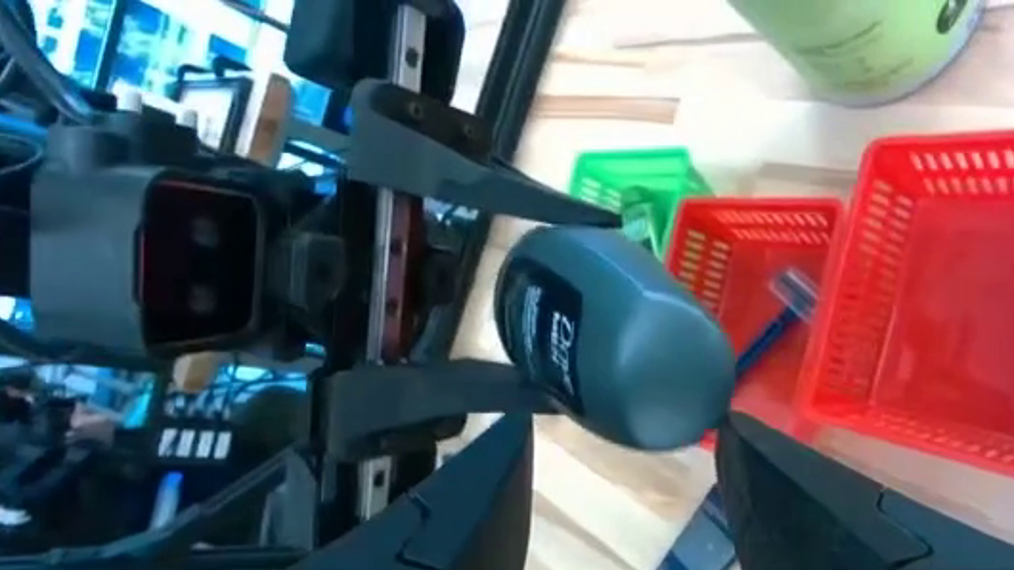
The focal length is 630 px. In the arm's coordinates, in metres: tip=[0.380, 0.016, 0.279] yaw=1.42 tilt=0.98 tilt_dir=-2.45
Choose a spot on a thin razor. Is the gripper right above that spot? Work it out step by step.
Thin razor: pixel (783, 314)
Going straight down, the gripper lands at: (639, 447)
Offset right in the picture ≈ -0.125 m, after correcting for the viewing angle (in raw pixels, the point is right of the landing spot)
Offset up in the picture ≈ 0.100 m
Picture right, in the arm's axes = (cos(yaw), sin(yaw)) = (cos(1.42), sin(1.42)) = (0.150, 0.989)
Picture up, in the arm's axes = (-sin(yaw), cos(yaw)) = (-0.989, 0.150)
Move = offset right · picture right + offset up · picture up = -0.125 · (0.150, 0.989) + 0.100 · (-0.989, 0.150) = (-0.118, -0.109) m
New position = tip + move = (0.380, 0.016) + (-0.118, -0.109) = (0.262, -0.093) m
Length of the move = √((-0.118)² + (-0.109)²) = 0.161 m
Lined up (within 0.02 m)? 0.161 ≥ 0.02, so no
